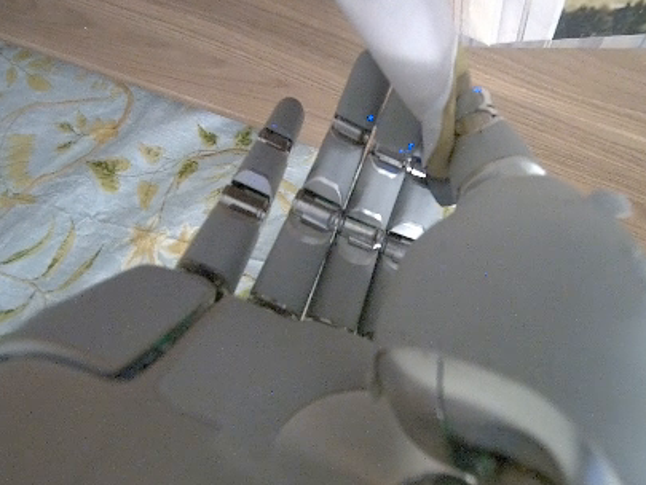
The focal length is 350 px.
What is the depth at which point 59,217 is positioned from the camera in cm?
46.8

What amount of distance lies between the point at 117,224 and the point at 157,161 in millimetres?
93

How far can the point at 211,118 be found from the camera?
52.7 cm

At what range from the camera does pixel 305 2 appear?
33.7 cm

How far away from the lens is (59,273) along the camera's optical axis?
44.3cm

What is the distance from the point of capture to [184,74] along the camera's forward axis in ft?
1.543

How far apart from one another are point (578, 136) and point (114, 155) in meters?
0.566

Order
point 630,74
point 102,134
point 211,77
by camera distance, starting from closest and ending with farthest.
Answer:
point 630,74
point 211,77
point 102,134

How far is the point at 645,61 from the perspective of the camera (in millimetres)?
274

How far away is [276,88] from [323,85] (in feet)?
0.205

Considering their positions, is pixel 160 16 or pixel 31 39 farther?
pixel 31 39

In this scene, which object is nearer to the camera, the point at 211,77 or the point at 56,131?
the point at 211,77

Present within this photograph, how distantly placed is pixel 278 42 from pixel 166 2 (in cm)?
12.3

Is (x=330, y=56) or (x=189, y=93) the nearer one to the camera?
(x=330, y=56)

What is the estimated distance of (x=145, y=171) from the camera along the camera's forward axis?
49.6 centimetres

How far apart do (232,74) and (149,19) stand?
9.7cm

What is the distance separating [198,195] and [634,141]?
50.3cm

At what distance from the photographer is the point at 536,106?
1.116 ft

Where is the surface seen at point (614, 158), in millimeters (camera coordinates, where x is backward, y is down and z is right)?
(-357, -85, 320)

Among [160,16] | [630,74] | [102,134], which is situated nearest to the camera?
[630,74]

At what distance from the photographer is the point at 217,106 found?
0.498 metres

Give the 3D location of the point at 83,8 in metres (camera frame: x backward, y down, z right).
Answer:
(-0.435, -0.248, -0.272)

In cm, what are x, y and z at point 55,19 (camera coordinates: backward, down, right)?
(-46.5, -25.1, -32.3)
